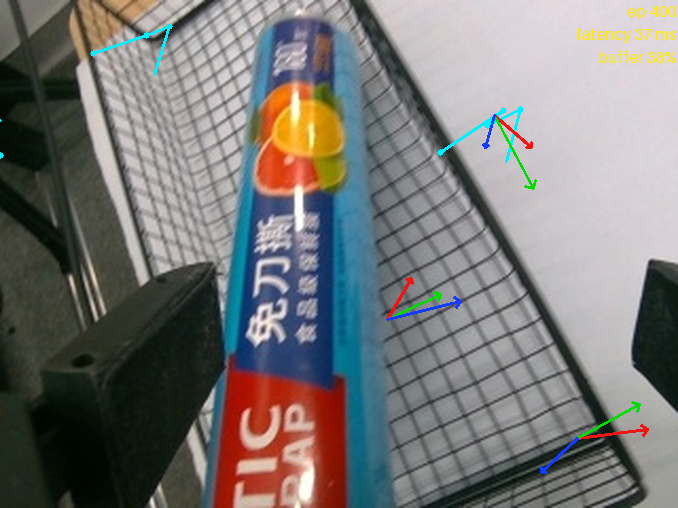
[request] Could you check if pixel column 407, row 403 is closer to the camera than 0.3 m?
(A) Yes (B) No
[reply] A
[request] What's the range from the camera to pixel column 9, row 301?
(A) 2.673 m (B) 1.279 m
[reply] B
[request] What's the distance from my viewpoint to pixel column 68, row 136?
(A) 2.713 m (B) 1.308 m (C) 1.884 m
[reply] B
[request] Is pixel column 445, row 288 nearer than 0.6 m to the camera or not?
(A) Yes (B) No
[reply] A
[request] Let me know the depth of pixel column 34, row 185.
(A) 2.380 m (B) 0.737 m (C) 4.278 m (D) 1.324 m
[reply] D
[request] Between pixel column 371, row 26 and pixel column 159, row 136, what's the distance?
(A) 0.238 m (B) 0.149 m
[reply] B
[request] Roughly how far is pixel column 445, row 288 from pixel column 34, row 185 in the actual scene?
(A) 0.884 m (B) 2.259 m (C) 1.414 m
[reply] C
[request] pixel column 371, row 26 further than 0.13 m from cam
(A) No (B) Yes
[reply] B
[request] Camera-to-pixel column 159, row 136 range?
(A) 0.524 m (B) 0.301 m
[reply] B
